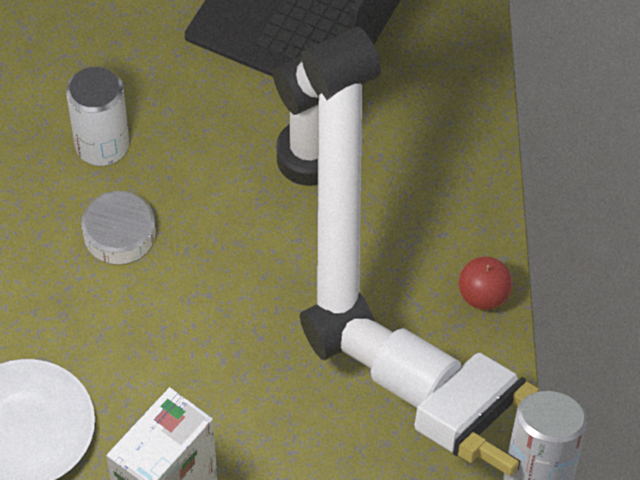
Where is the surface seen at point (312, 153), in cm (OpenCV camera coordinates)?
(-0.9, -10.2, 258.1)

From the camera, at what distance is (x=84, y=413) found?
243.4cm

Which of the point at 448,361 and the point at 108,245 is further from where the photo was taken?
the point at 108,245

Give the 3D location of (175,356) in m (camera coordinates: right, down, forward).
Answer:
(-0.166, 0.133, 2.495)

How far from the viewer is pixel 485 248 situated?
257.3cm

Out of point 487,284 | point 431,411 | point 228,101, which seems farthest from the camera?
point 228,101

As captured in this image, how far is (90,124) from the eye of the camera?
2.547 meters

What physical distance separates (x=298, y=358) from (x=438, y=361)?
0.684 ft

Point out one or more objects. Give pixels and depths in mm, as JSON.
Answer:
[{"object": "can", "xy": [118, 227], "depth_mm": 2542}]

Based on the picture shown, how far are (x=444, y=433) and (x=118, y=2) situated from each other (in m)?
0.773

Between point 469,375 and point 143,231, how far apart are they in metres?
0.437

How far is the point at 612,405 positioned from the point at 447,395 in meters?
0.909

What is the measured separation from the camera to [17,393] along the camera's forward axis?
96.91 inches

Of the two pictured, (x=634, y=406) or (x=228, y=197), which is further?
(x=634, y=406)

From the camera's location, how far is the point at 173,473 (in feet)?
7.452

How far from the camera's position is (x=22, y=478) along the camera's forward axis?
2402mm

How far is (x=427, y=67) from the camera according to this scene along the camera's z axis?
270.7 centimetres

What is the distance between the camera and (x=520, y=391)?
2366mm
